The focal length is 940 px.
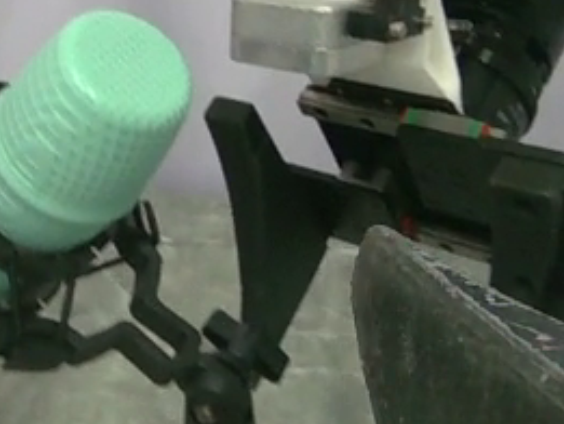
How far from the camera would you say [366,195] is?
15.30 inches

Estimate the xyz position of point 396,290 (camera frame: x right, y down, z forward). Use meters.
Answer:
(0.015, 0.010, 0.133)

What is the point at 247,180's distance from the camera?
14.82 inches

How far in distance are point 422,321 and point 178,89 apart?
117mm

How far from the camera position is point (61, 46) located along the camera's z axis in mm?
212

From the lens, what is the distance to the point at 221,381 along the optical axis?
0.272m

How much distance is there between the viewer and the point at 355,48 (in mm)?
310

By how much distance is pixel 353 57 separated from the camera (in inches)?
12.21

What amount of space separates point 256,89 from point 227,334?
47.6 cm

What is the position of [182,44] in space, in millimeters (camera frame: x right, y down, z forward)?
(-80, -134, 734)

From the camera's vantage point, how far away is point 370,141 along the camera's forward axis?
14.76 inches

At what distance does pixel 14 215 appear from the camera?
0.230m

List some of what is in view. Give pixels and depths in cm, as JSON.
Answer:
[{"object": "teal-green microphone", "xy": [78, 128], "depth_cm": 21.2}]

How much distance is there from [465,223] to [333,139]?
0.197ft

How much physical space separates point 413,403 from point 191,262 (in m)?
0.572
